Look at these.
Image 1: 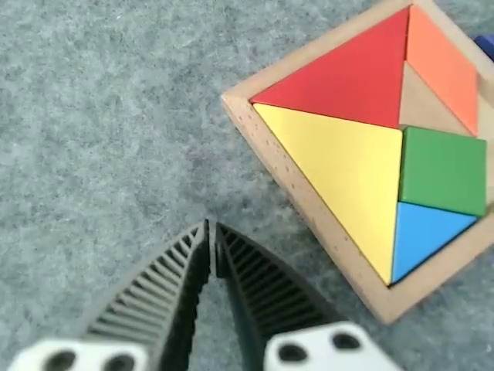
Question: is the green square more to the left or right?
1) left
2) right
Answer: 2)

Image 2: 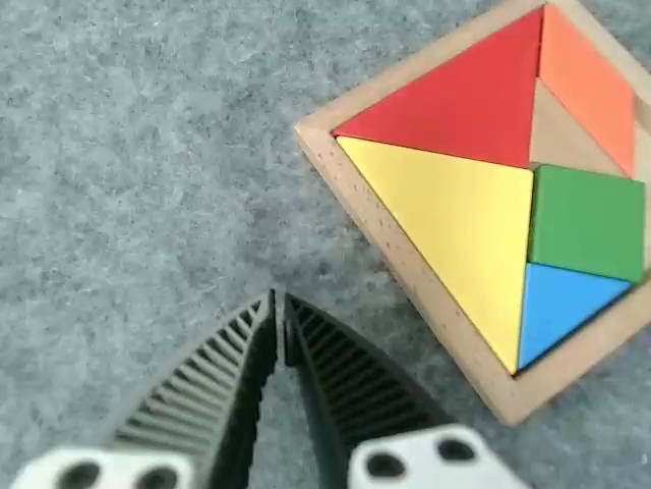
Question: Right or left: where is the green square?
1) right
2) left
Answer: 1)

